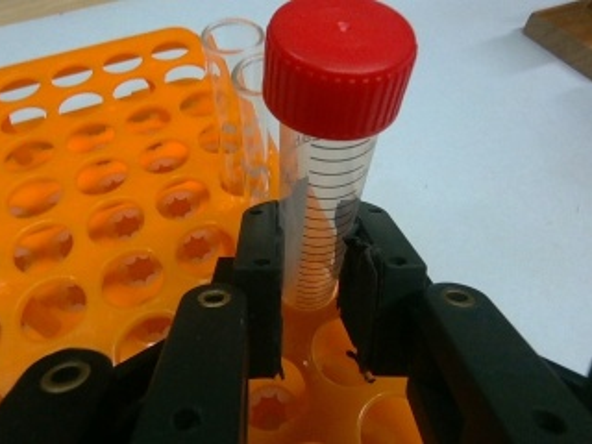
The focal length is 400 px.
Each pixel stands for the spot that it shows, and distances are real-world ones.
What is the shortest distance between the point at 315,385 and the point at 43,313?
7.8 cm

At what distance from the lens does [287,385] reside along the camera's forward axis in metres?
0.093

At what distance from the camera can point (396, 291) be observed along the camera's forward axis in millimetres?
75

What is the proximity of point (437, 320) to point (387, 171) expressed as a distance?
0.151 metres

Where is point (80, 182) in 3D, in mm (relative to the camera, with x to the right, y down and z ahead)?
(-76, -14, 136)

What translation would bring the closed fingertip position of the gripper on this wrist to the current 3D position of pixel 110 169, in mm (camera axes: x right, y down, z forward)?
(-71, -26, 27)

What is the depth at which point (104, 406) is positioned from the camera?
5.4 cm

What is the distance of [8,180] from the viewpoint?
0.439 ft

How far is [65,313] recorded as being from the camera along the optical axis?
0.110 meters

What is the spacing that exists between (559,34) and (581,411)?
0.992 feet

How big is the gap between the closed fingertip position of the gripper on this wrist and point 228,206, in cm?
3.4

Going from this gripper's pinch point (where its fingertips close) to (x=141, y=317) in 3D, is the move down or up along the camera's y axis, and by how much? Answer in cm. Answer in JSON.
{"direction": "down", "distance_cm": 1.9}

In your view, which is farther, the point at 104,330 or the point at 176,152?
the point at 176,152

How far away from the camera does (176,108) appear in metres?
0.159

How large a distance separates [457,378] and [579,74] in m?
0.290

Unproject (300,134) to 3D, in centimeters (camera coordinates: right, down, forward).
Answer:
(0.1, -1.2, 5.3)

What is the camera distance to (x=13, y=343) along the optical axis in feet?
0.330

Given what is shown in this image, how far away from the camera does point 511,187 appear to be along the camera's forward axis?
0.678 feet

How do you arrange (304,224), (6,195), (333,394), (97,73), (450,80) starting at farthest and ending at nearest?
(450,80) → (97,73) → (6,195) → (333,394) → (304,224)

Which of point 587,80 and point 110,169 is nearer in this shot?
point 110,169

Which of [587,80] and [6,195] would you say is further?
[587,80]

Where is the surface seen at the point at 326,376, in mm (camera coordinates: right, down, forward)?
(7, 36, 94)

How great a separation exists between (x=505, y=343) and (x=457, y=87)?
0.230 metres

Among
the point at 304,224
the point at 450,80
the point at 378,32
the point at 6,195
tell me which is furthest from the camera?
the point at 450,80

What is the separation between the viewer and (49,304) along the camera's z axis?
0.362 ft

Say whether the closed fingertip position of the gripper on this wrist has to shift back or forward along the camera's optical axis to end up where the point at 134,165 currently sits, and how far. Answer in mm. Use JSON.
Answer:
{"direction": "forward", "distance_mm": 27}

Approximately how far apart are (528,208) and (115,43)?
0.213 meters
